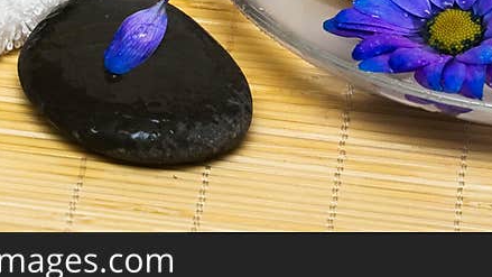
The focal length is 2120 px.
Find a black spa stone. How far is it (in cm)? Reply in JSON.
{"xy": [142, 97], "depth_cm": 53.6}
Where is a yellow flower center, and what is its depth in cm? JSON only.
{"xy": [454, 31], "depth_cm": 54.0}
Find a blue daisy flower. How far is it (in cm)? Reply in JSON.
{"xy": [461, 14], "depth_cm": 54.2}
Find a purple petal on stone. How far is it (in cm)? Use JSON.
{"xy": [138, 37], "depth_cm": 54.9}
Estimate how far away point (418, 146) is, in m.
0.559
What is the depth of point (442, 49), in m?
0.538
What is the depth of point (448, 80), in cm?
52.6
